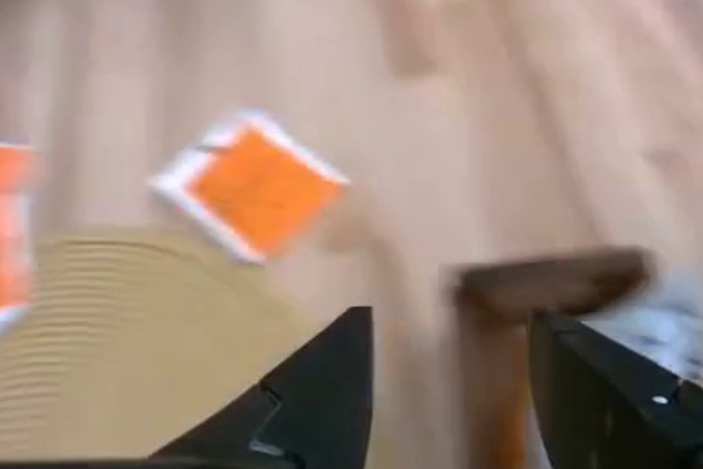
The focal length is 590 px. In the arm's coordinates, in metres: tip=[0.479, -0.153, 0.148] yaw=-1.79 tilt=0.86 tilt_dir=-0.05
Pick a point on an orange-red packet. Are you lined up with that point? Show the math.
Orange-red packet: pixel (249, 179)
Spot straight below the gripper: (495, 438)
Offset right in the picture ≈ -0.125 m
Offset up in the picture ≈ 0.142 m
Picture right, in the arm's axes = (cos(yaw), sin(yaw)) = (cos(-1.79), sin(-1.79)) = (-0.217, -0.976)
Picture up, in the arm's axes = (-sin(yaw), cos(yaw)) = (0.976, -0.217)
Move = offset right × picture right + offset up × picture up = -0.125 × (-0.217, -0.976) + 0.142 × (0.976, -0.217) = (0.166, 0.091) m
New position = tip + move = (0.479, -0.153) + (0.166, 0.091) = (0.645, -0.062) m
Length of the move = √(0.166² + 0.091²) = 0.189 m
Lined up (within 0.02 m)? 0.189 ≥ 0.02, so no
